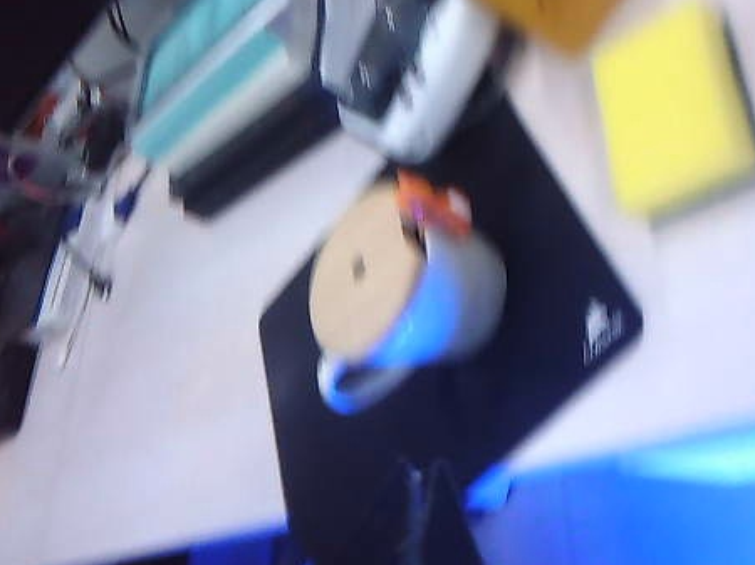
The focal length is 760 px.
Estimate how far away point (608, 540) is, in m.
1.204
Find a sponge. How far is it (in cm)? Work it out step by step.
Pixel: (680, 134)
Edge pixels: (605, 128), (743, 87)
Size in the image = √((743 - 605)² + (128 - 87)²) = 144 px
Actual size ≈ 7.1 cm
Depth = focal length · actual size / size in the image = 760 · 7.1 / 144 = 37.5 cm
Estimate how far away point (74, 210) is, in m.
1.195
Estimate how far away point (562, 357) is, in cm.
41.1
